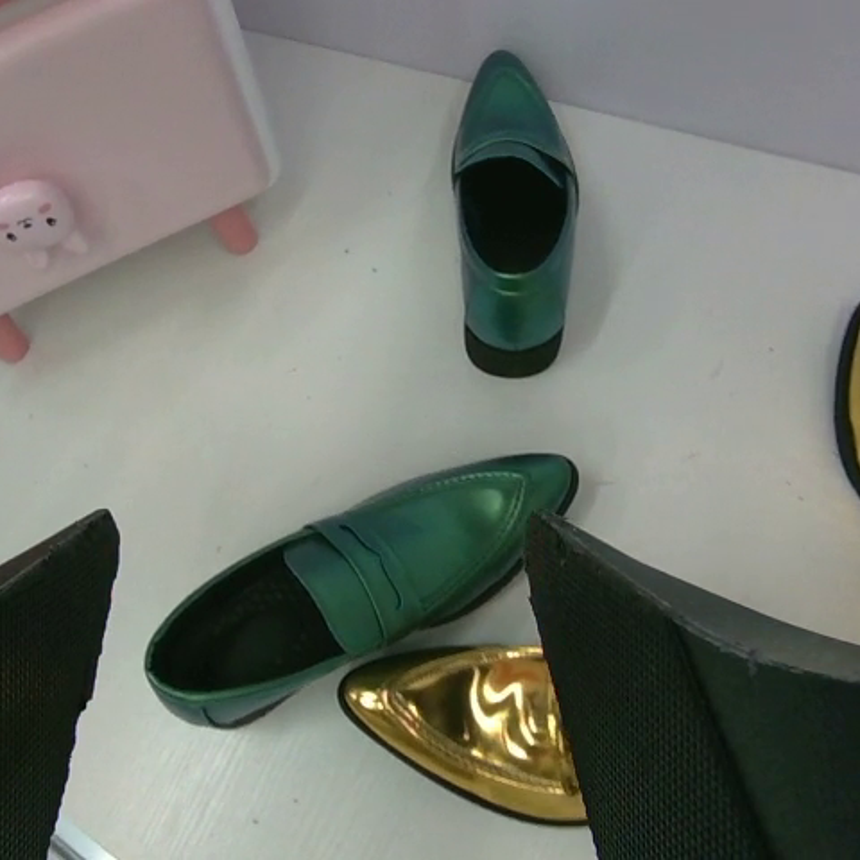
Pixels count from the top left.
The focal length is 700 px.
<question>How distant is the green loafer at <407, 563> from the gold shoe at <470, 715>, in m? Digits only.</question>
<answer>0.093</answer>
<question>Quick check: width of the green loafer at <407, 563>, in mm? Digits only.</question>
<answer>82</answer>
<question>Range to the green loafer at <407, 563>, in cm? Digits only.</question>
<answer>42.1</answer>
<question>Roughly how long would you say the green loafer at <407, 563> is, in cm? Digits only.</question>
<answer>28.7</answer>
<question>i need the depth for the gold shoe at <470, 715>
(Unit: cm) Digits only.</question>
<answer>40.2</answer>
